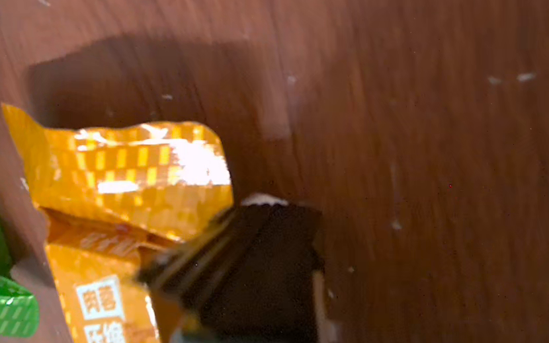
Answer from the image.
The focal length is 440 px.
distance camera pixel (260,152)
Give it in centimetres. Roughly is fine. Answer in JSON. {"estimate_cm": 9}
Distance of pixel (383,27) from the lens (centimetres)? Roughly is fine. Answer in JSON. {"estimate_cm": 7}
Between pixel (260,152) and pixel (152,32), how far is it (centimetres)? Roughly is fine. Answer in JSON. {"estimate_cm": 3}
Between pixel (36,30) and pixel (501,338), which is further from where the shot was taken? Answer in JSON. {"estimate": "pixel (36,30)"}
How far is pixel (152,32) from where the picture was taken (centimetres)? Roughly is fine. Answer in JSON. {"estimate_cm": 9}
